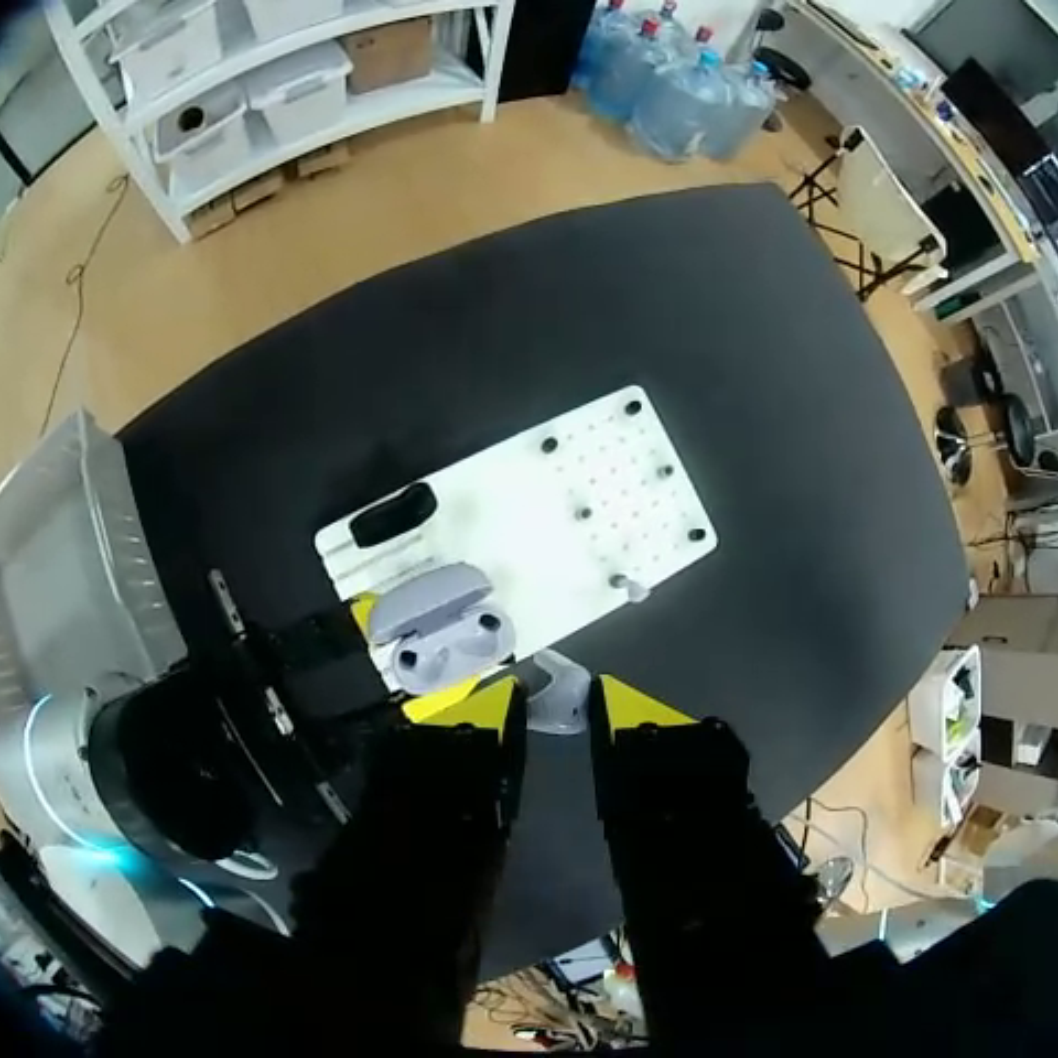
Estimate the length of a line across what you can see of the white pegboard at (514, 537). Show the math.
Actual span ≈ 15.6 cm
Opposite edges: (475, 456), (562, 637)
Span in pixels = sqrt((562 - 475)^2 + (637 - 456)^2) = 201 px
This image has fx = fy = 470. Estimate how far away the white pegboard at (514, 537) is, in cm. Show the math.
Distance from the camera = focal length * actual span / span in pixels = 470 * 15.6 / 201 = 36.5 cm
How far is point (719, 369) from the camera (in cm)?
42.0
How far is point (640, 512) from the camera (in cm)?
37.9
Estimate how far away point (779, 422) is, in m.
0.431
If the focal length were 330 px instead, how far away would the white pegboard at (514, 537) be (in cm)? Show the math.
Distance from the camera = focal length * actual span / span in pixels = 330 * 15.6 / 201 = 25.6 cm
